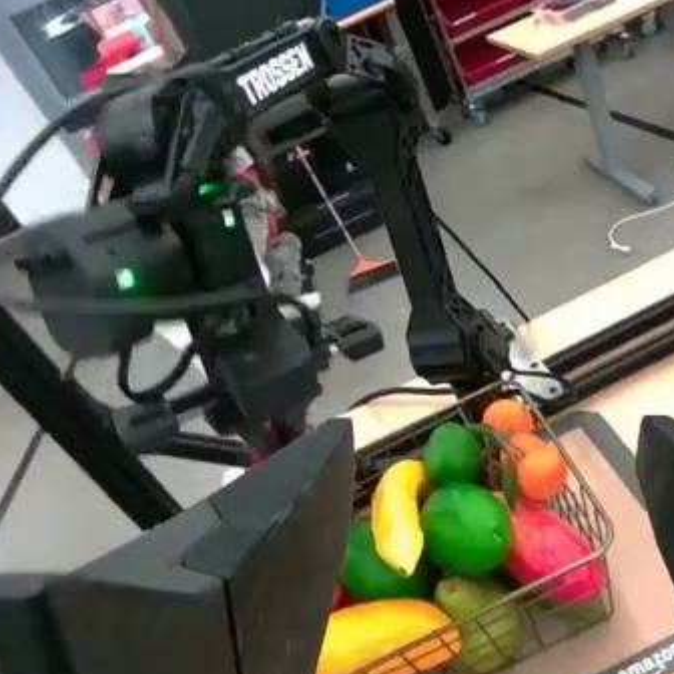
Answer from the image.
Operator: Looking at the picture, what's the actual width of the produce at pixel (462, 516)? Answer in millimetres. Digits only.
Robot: 63
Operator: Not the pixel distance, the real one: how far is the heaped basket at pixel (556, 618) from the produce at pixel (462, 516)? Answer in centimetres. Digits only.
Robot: 14.3
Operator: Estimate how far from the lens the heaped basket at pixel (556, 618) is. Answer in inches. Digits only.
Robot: 21.1
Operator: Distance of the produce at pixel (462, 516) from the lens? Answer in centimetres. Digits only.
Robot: 47.5
